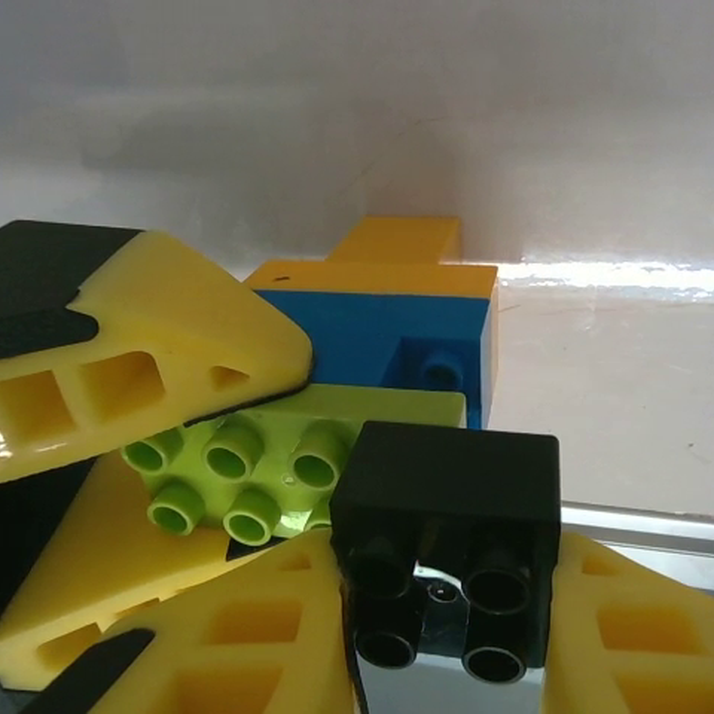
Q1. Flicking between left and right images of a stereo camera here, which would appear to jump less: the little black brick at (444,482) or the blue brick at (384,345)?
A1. the blue brick

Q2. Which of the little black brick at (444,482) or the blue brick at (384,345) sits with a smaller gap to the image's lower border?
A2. the little black brick

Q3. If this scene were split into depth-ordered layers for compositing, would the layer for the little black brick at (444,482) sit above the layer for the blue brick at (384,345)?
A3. yes

